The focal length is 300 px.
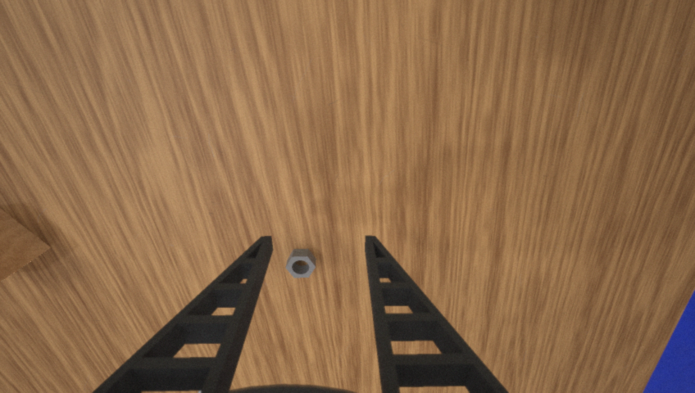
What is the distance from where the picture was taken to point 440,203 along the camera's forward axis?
0.594 feet

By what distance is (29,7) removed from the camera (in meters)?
0.130

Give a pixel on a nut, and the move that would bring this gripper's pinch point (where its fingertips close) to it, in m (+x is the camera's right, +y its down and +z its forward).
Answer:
(299, 268), offset (-0.017, 0.024, 0.045)

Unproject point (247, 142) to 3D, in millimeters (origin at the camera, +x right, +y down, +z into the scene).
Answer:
(-53, -29, 160)

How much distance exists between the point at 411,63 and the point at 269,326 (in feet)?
0.635

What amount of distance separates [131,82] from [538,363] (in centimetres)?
34.1

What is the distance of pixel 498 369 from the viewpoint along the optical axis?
0.249m

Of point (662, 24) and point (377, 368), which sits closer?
point (662, 24)

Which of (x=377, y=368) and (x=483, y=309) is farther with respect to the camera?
(x=377, y=368)

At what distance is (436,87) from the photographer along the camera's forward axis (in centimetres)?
15.3

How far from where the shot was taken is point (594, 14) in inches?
5.62

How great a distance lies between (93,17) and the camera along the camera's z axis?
133 mm

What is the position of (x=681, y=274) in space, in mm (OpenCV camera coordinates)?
(239, 56, 215)

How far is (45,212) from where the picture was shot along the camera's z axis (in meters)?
0.171

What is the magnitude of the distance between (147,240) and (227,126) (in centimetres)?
9.0

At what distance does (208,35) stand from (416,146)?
11.5 centimetres

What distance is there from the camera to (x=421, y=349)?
0.768 feet

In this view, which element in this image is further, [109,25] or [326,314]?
[326,314]
